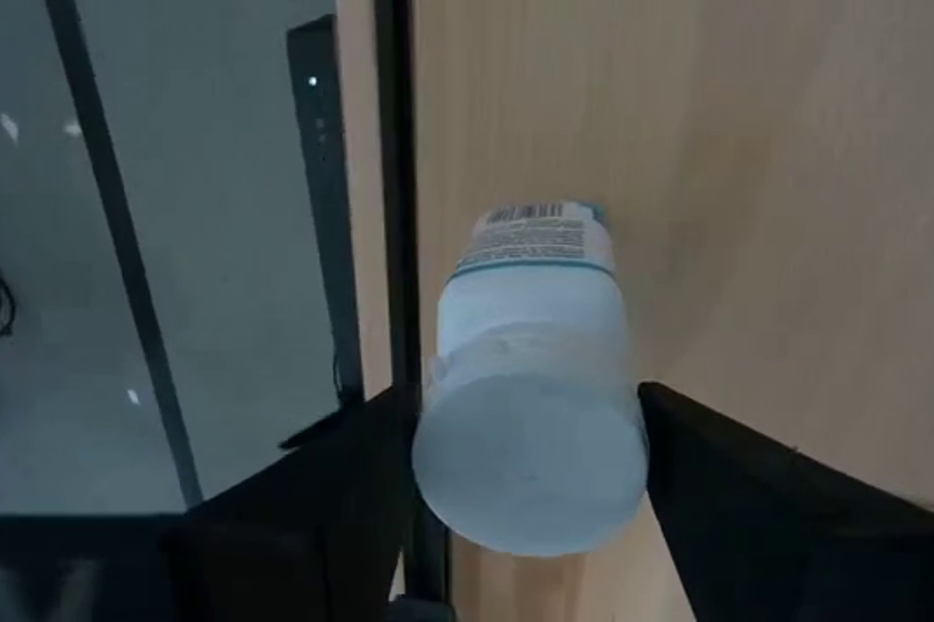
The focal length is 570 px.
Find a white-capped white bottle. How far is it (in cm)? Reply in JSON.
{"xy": [529, 413], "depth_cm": 8.6}
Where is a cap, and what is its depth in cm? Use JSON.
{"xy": [451, 371], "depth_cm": 9.1}
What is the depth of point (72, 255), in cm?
130.7
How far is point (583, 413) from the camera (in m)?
0.085
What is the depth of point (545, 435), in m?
0.087
